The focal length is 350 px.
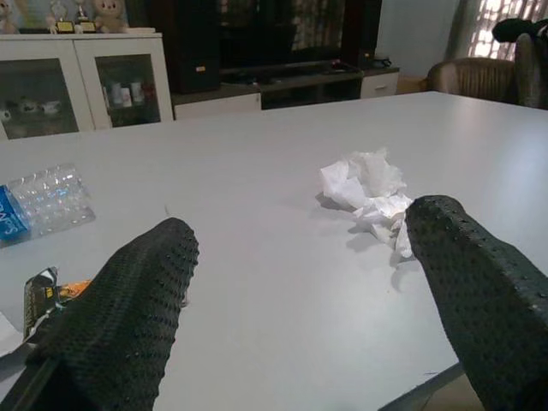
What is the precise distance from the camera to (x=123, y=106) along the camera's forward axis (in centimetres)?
145.9

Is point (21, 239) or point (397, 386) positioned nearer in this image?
point (397, 386)

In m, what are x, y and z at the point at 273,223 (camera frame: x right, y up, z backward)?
(-0.003, -0.018, -0.355)

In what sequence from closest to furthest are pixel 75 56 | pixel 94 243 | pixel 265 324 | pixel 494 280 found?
pixel 494 280 < pixel 265 324 < pixel 94 243 < pixel 75 56

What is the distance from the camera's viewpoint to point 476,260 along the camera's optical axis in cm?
6.9

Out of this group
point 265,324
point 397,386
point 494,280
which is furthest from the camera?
point 265,324

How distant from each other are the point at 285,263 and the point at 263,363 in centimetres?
10.0

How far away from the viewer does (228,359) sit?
0.211 metres

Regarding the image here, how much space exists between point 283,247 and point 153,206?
0.555 ft

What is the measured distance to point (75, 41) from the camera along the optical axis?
123.3cm

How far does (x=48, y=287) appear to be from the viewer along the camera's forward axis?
21.5 centimetres

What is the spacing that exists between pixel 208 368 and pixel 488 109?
3.044ft

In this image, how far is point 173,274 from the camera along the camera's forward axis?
0.273 ft

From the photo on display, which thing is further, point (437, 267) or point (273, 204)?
point (273, 204)

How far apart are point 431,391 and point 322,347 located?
0.067m

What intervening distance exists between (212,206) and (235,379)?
0.221 metres

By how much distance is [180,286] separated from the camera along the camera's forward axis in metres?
0.089

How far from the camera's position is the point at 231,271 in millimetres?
285

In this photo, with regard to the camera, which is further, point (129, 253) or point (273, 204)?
point (273, 204)

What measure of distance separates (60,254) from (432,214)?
1.081ft

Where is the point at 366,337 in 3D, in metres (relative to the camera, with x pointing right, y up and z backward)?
(0.059, -0.086, -0.225)

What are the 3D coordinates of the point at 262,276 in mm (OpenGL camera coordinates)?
(-11, -57, -279)

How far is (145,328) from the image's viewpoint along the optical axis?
2.63 inches
